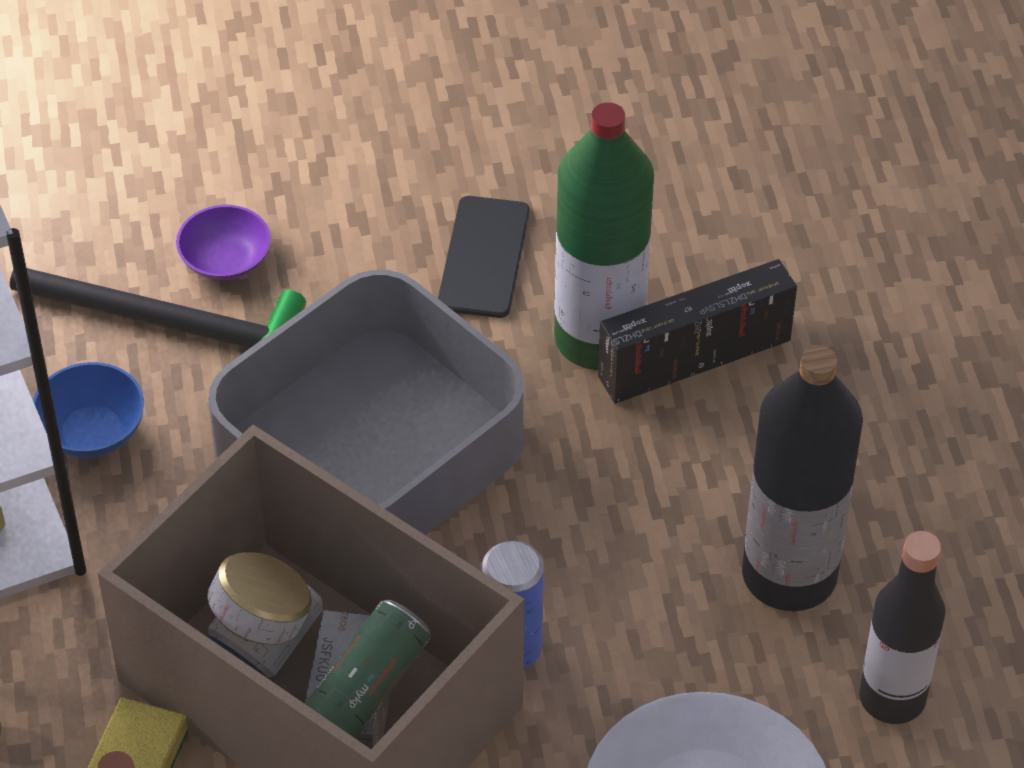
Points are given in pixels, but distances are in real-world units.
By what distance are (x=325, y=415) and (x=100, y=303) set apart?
0.256 metres

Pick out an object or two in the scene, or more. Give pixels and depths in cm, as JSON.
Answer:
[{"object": "bottle", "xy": [600, 233], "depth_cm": 265.6}]

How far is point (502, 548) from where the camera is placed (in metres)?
2.521

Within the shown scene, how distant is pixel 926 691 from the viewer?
2.550 metres

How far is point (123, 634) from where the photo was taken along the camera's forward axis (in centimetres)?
251.3

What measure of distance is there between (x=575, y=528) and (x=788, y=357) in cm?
29.1

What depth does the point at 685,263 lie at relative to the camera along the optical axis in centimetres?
289.7

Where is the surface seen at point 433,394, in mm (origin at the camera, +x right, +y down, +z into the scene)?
(-75, 10, 2790)

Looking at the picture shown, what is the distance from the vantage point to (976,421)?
9.108ft

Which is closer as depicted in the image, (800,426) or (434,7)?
(800,426)

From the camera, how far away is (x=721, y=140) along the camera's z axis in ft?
9.839

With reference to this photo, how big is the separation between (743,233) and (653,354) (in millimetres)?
231

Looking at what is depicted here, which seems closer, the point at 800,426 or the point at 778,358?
the point at 800,426

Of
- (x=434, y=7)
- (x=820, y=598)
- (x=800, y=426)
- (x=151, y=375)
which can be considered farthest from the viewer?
(x=434, y=7)

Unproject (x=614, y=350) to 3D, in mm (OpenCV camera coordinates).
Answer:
(96, -31, 2730)

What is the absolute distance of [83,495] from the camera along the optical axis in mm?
2720

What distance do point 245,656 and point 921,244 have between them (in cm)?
83.7

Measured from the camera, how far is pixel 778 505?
2.525 metres
